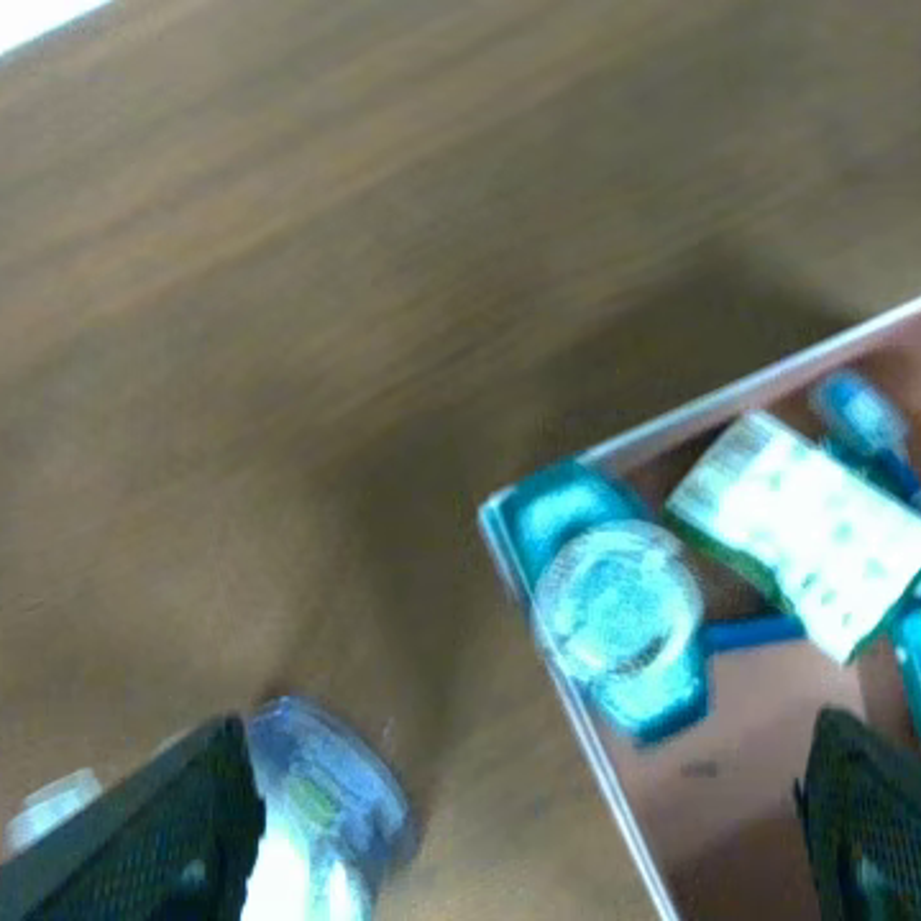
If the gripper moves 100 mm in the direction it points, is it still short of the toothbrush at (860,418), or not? yep
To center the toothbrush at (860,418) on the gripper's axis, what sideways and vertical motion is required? 12.4 cm to the right, 5.2 cm down
